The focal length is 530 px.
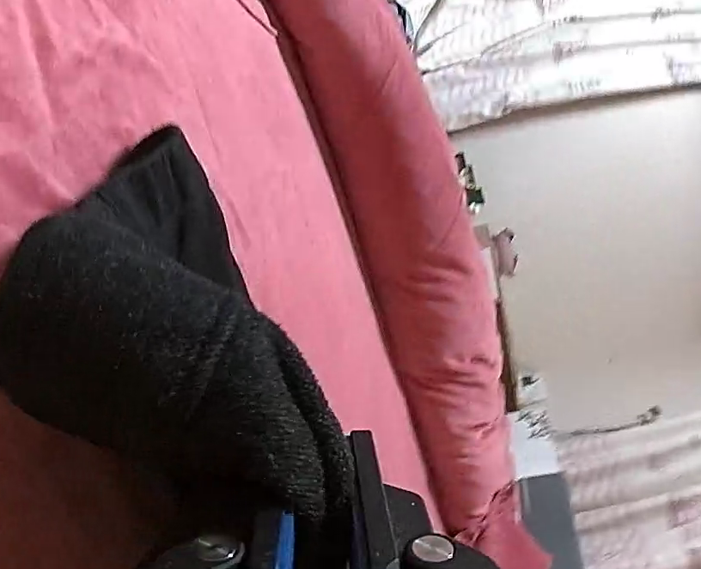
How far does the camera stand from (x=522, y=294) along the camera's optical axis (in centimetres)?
284.8

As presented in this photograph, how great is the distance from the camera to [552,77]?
2363mm

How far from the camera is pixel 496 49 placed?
7.793ft

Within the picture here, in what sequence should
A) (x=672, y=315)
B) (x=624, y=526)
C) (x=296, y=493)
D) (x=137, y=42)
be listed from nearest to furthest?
1. (x=296, y=493)
2. (x=137, y=42)
3. (x=624, y=526)
4. (x=672, y=315)

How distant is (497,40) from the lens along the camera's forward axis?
235.9 cm

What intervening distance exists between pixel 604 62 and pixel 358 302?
2.207 meters

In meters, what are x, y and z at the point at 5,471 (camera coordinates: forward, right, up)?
(0.185, -0.151, -0.083)

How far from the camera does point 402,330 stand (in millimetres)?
1073

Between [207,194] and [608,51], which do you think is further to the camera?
[608,51]

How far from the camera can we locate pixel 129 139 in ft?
1.054

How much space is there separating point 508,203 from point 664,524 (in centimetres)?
179.6

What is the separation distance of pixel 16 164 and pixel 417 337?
922 mm

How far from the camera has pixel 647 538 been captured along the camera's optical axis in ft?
4.900

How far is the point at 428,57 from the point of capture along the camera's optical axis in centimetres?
248.4

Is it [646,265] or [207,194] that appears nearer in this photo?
[207,194]

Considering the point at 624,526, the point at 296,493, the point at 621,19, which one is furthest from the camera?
the point at 621,19

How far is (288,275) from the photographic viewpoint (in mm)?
578

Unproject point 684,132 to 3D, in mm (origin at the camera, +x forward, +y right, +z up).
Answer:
(2353, 1824, 820)

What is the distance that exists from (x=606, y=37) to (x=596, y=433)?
1.945 meters

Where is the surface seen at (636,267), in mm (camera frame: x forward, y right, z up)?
(2647, 1614, 100)

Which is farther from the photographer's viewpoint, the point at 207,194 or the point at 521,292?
the point at 521,292

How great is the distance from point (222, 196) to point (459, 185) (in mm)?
639

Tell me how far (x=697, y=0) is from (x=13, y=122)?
3065 millimetres
